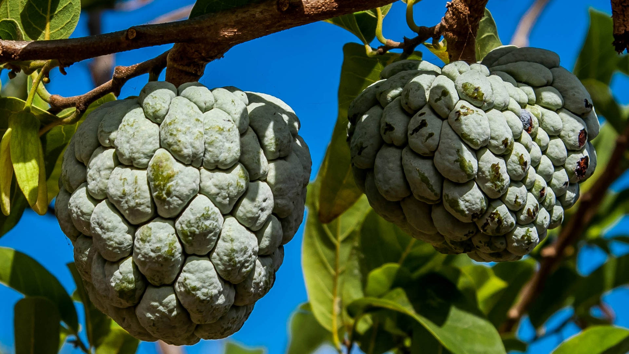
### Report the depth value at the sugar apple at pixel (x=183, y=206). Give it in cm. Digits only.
25.7

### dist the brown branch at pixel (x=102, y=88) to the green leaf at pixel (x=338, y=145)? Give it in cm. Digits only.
8.7

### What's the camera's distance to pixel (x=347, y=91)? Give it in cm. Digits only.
33.8

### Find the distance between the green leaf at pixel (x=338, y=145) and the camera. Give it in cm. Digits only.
33.6

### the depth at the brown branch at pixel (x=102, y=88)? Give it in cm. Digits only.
30.1

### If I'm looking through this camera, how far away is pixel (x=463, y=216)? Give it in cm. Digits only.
27.4

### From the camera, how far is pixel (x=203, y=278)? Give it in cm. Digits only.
25.9

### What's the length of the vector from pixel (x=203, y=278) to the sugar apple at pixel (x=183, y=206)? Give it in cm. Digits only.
2.1

